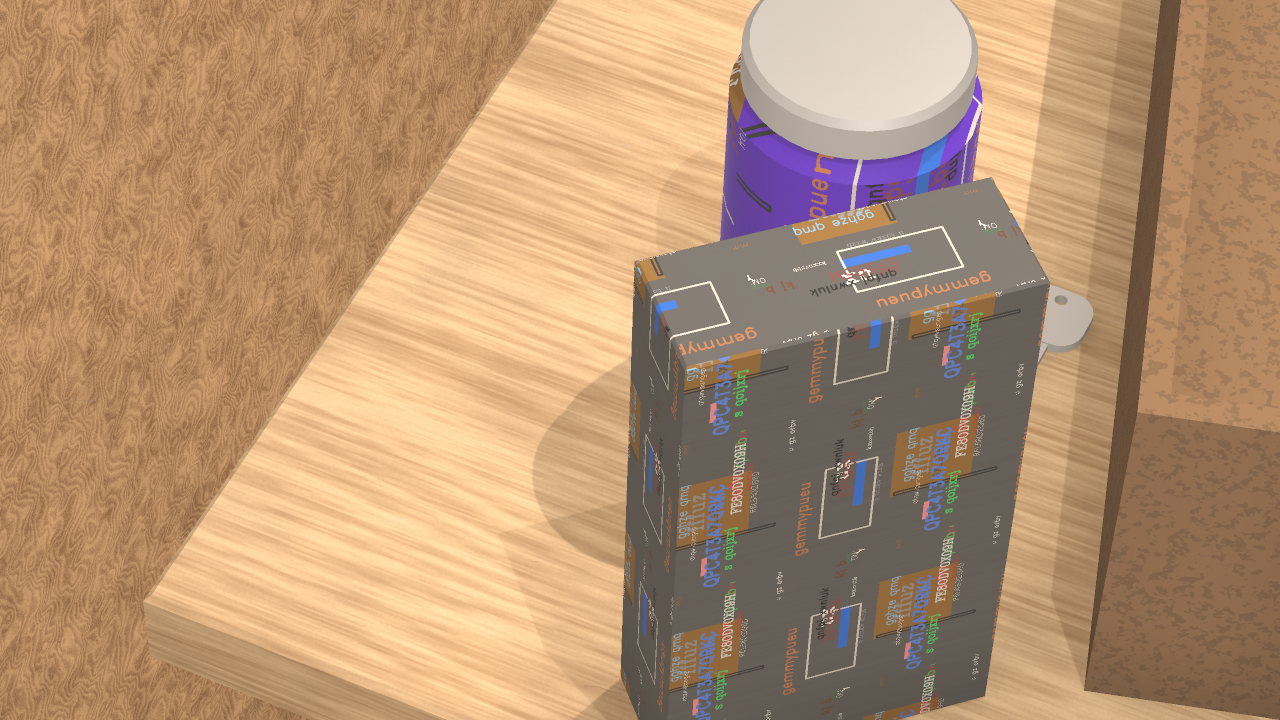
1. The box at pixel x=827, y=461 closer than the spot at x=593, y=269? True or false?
true
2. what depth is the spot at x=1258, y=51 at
47.6 inches
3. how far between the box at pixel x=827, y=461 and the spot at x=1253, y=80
12.8 inches
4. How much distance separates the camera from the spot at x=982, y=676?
40.7 inches
